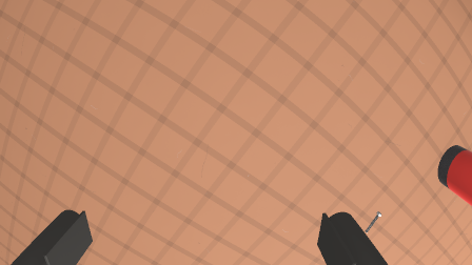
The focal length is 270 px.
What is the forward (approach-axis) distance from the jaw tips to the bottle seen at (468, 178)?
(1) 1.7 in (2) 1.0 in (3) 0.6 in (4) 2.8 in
4
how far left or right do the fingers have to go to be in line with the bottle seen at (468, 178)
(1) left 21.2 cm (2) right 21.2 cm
2
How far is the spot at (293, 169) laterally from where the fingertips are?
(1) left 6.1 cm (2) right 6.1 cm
2
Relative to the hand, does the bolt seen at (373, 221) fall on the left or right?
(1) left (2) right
2
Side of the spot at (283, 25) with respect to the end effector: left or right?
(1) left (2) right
2
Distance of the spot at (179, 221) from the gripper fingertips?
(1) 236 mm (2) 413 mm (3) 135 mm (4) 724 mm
3
